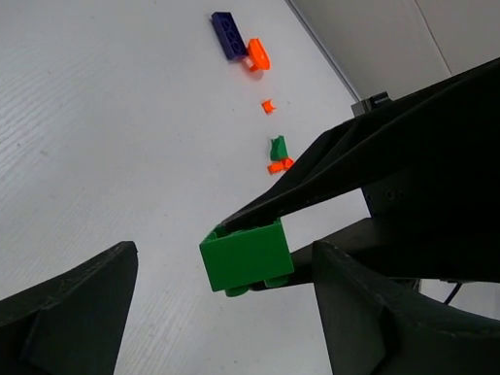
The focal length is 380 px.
The distance between the lens and the blue brick is 19.6 inches.
Lining my fingers up with the dark green lego at [241, 259] takes a sideways move of 0.3 inches right.
Seen from the camera, the dark green lego at [241, 259] lies at a depth of 5.5 inches.
